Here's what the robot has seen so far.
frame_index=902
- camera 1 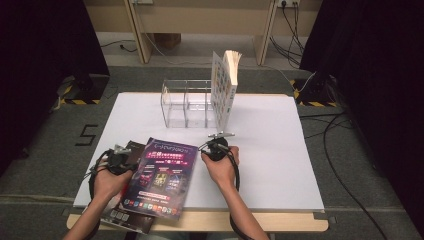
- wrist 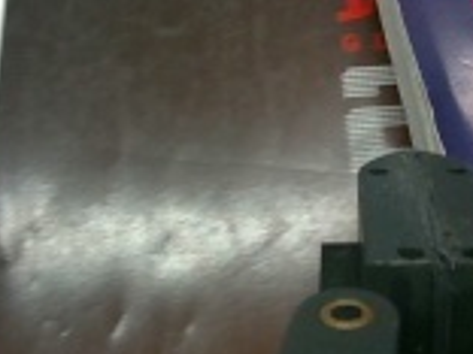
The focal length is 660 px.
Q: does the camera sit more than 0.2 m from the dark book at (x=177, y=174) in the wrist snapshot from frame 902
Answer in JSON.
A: {"result": false}
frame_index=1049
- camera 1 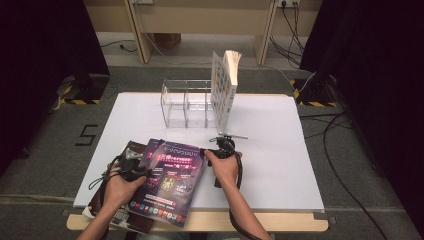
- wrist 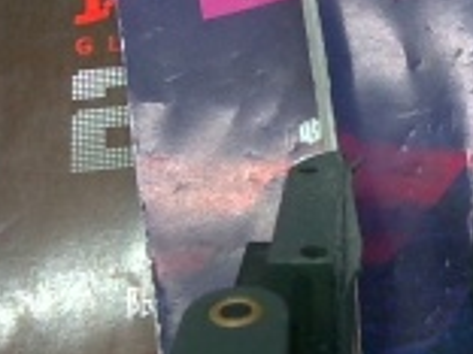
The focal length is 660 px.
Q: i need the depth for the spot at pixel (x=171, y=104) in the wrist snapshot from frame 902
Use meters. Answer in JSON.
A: {"result_m": 0.129}
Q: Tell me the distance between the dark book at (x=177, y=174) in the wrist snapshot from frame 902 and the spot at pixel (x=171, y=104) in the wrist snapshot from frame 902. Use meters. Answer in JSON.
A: {"result_m": 0.014}
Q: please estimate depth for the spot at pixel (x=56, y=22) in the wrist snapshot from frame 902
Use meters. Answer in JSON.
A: {"result_m": 0.139}
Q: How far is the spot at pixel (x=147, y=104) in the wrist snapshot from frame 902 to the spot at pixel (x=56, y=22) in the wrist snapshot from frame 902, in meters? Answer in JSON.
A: {"result_m": 0.027}
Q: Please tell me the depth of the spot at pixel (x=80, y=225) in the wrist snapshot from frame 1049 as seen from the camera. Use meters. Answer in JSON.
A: {"result_m": 0.130}
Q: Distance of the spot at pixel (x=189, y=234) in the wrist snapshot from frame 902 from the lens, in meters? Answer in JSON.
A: {"result_m": 0.120}
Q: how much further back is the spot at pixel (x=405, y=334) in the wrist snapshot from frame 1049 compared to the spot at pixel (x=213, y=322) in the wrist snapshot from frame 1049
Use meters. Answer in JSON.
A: {"result_m": 0.024}
